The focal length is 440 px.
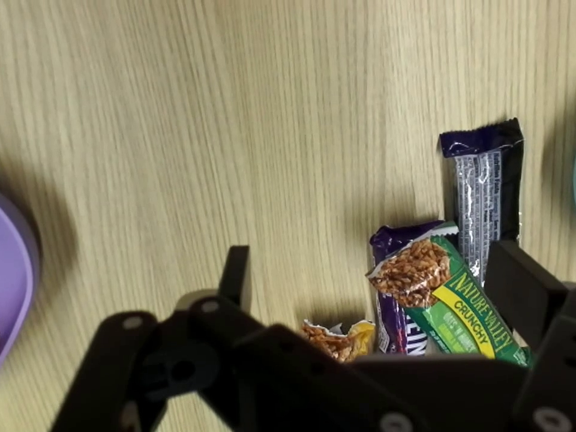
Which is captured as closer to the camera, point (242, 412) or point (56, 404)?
point (242, 412)

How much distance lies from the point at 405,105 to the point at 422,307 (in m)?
0.12

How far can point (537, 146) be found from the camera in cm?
26.8

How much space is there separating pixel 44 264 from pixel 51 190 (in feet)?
0.18

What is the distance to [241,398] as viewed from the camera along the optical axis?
98 mm

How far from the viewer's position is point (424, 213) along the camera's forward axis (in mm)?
282

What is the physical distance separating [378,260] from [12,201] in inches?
9.29

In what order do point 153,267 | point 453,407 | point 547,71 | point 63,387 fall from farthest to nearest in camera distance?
point 63,387 → point 153,267 → point 547,71 → point 453,407

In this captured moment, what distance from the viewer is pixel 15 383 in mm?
326

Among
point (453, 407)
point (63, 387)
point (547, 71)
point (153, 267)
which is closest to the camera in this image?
point (453, 407)

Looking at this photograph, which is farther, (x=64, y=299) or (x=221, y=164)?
(x=64, y=299)

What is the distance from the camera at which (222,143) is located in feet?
0.88

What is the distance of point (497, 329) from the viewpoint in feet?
0.86

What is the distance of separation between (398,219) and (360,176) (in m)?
0.04

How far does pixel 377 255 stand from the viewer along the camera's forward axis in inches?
10.63

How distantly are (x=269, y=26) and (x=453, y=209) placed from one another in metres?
0.16

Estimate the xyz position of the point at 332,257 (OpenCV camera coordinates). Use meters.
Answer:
(0.030, 0.028, 0.292)

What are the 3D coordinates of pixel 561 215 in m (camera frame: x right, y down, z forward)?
(0.175, -0.001, 0.281)

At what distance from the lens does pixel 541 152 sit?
26.9 centimetres

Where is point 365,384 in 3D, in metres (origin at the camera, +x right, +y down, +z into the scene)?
(0.014, 0.030, 0.077)

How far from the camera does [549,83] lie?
0.840ft

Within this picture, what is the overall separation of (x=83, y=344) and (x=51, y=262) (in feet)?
0.21

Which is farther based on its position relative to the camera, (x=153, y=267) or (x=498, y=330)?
(x=153, y=267)
